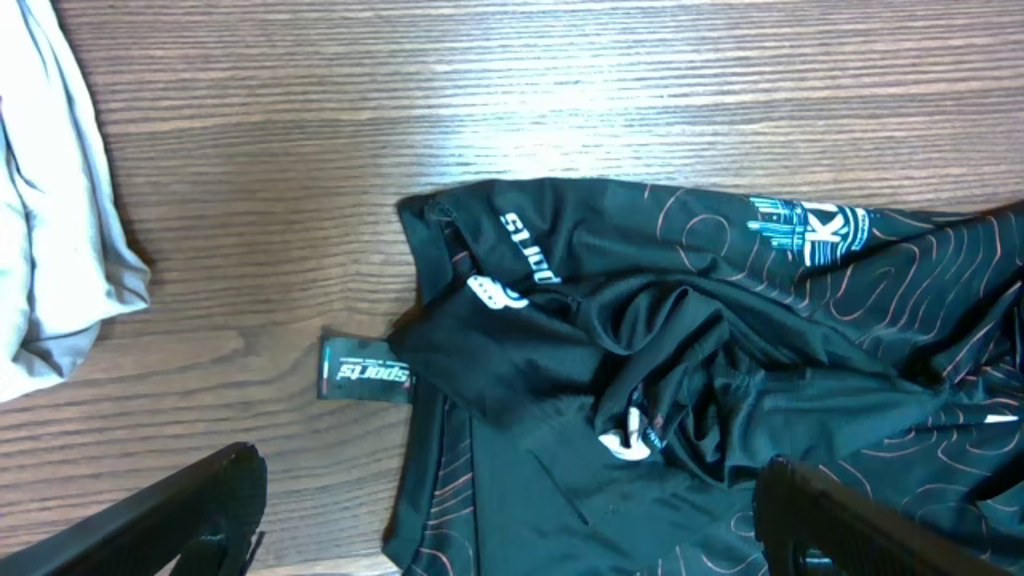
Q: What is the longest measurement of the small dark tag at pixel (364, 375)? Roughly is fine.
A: 4 cm.
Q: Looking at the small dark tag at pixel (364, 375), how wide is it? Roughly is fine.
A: 3 cm.
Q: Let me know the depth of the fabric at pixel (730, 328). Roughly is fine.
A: 26 cm.
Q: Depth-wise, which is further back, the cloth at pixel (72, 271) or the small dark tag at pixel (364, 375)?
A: The small dark tag.
